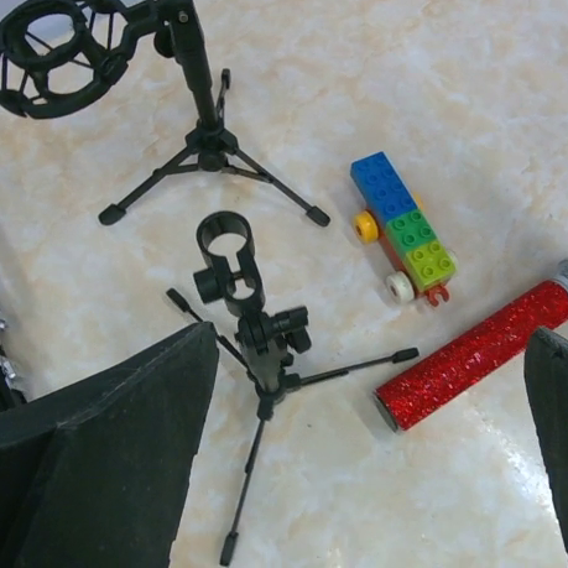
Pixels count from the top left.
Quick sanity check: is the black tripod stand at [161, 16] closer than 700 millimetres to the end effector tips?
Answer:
Yes.
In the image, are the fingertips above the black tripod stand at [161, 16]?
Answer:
No.
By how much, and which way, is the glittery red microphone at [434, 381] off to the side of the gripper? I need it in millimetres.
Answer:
54 millimetres to the right to line up with the glittery red microphone.
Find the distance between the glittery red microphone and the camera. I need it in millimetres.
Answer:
418 millimetres from the camera.
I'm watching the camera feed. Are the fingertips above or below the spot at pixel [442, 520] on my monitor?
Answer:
The fingertips appear above the spot at pixel [442, 520] in the 2D image.
